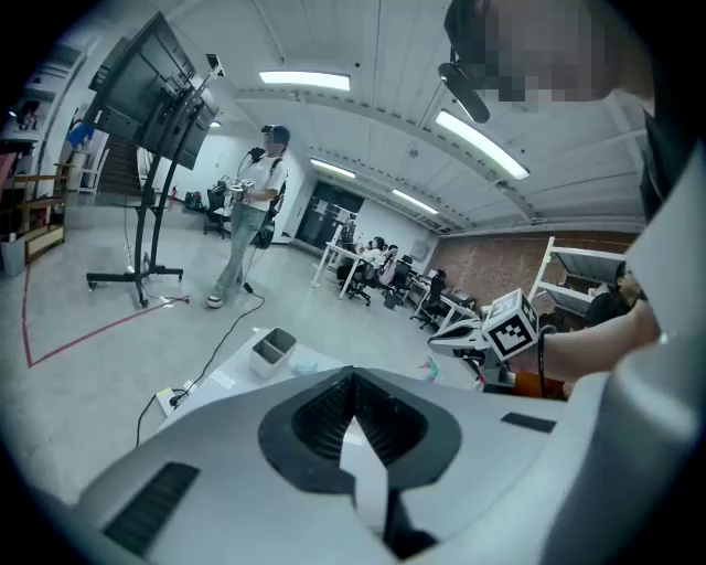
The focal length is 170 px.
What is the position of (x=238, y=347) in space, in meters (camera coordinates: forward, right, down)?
(0.934, -0.721, 0.398)

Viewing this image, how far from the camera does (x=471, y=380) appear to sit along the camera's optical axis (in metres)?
1.823

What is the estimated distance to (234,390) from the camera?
324 millimetres

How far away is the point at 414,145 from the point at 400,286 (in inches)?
123.25

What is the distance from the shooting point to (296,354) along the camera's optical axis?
55.3cm

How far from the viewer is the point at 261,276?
84.96 inches

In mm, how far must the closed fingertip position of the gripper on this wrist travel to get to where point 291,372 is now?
463

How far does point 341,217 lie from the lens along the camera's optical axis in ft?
16.205

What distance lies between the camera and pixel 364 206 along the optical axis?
4.767 m

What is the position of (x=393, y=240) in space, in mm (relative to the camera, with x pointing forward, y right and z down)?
(4890, 1325, -1404)

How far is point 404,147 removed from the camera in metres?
2.365

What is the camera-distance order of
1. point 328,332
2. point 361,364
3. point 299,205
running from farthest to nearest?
1. point 299,205
2. point 328,332
3. point 361,364

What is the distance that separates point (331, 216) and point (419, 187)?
268.0 cm

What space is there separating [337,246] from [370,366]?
1.755m

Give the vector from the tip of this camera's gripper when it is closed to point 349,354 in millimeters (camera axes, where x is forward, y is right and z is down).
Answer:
(1309, -13, 559)

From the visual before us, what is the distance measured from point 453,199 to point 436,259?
2.028 m

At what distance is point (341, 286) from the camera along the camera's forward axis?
3.498 metres

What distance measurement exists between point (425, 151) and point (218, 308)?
3557mm

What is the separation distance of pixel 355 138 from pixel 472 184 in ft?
7.816

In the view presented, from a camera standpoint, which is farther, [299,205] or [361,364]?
[299,205]

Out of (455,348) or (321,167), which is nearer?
(455,348)

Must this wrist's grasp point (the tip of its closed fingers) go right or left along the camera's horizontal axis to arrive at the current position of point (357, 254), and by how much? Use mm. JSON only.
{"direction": "right", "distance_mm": 120}

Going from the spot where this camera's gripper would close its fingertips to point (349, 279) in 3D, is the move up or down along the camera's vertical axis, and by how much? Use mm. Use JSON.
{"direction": "up", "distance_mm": 151}

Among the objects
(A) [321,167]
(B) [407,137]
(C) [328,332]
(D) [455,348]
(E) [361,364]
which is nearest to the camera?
(D) [455,348]

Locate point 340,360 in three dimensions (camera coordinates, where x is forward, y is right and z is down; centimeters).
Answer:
(129.5, -7.7, 60.9)

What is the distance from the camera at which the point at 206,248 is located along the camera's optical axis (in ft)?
6.944
